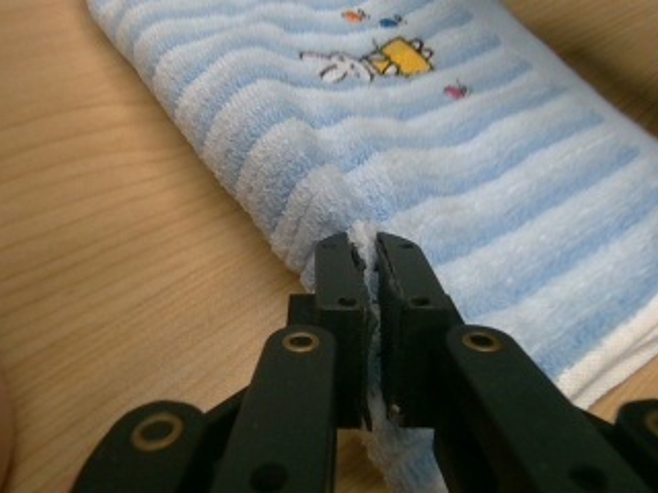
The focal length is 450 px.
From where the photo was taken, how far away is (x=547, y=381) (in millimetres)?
61

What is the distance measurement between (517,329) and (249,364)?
0.066 metres

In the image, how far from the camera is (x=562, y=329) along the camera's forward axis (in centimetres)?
11.0

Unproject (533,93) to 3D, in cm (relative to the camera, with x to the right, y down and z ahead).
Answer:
(8.0, -6.0, 17.7)

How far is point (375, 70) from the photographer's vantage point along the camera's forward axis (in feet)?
0.576

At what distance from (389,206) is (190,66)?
0.256 feet

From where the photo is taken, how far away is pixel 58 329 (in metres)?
0.112

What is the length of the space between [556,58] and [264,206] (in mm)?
150

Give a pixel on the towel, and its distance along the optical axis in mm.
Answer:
[498, 175], 151 mm

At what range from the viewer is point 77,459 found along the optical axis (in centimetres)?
9.7

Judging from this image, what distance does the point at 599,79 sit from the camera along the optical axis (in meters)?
0.214

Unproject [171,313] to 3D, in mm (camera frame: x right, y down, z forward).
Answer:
(-42, 18, 119)

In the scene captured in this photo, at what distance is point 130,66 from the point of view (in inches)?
6.89

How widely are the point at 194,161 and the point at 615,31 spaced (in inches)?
9.31

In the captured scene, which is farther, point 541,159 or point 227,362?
point 541,159

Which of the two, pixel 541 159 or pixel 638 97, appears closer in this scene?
pixel 541 159

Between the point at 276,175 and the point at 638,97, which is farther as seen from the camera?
the point at 638,97

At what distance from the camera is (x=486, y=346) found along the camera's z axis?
7.1 cm
